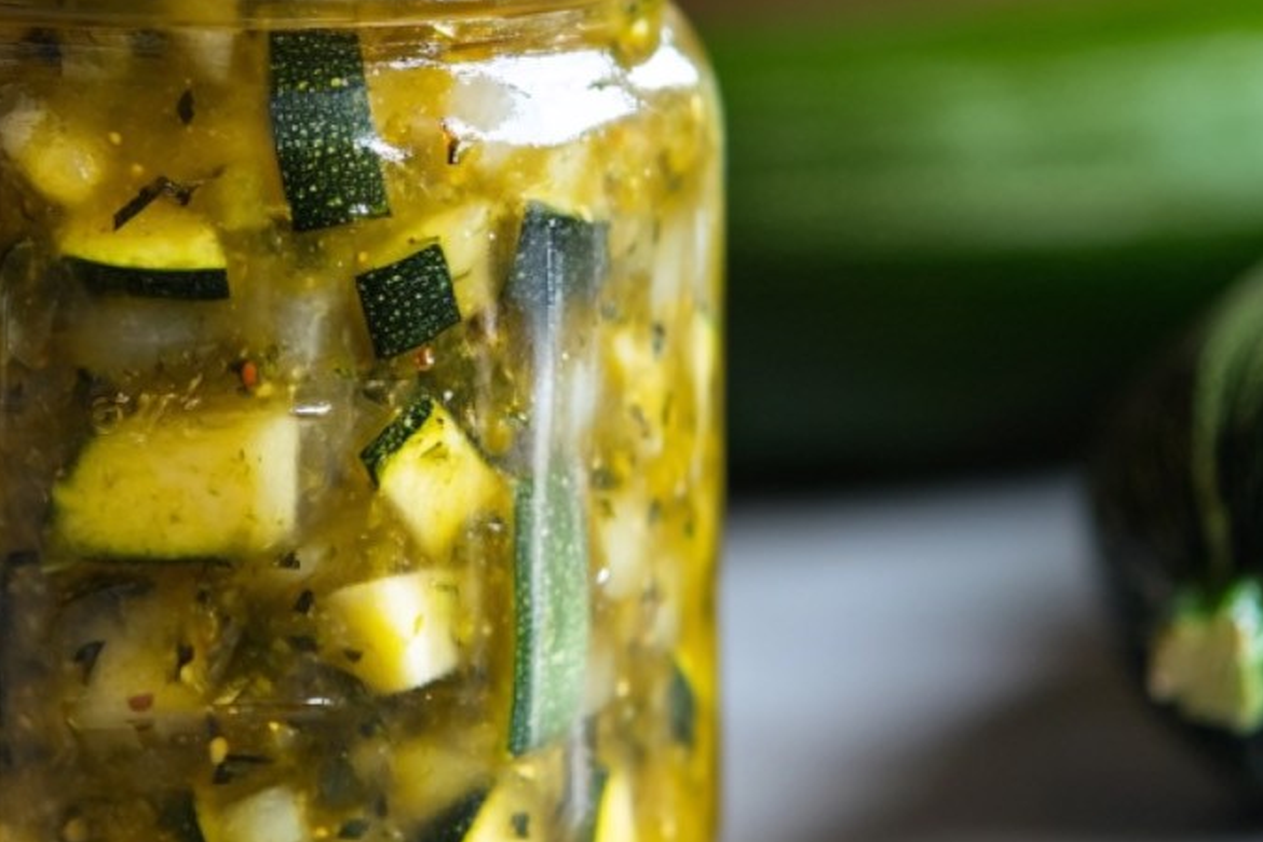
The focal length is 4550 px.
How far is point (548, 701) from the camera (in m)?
0.37
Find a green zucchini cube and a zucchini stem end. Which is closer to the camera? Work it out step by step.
Green zucchini cube: at (325, 129), depth ≈ 35.7 cm
Zucchini stem end: at (1226, 658), depth ≈ 42.0 cm
Compare the depths: 35.7 < 42.0
Answer: green zucchini cube
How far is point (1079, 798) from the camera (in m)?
0.46
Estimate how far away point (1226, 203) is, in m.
0.57
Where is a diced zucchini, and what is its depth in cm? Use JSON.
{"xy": [548, 611], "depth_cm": 37.0}
